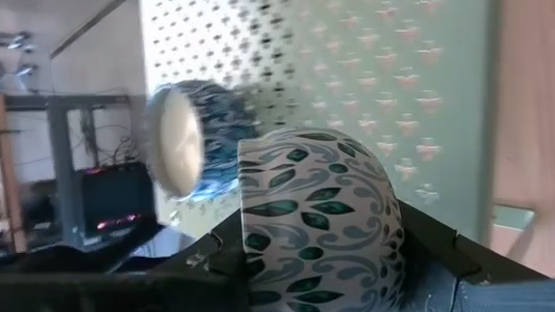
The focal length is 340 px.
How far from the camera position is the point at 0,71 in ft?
11.378

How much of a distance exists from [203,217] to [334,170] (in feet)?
0.542

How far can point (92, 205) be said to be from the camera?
88.62 inches

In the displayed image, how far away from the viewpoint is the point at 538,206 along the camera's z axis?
0.211 m

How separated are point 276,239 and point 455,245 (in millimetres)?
37

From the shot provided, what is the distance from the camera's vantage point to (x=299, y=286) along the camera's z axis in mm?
67

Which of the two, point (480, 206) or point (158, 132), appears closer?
point (480, 206)

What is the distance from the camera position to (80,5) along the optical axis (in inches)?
129.10

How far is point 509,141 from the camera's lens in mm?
218

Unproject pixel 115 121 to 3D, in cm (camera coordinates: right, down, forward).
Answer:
(-128.1, -27.2, 272.5)

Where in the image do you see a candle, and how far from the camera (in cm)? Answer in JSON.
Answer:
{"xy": [320, 222], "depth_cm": 6.8}

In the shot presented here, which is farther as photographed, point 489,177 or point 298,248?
point 489,177

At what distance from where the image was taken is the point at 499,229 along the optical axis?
229mm

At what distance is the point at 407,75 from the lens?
4.44 inches

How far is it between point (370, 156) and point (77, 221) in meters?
2.559

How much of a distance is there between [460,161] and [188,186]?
0.120 meters

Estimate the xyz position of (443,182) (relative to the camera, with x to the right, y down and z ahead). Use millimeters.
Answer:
(55, 9, 108)
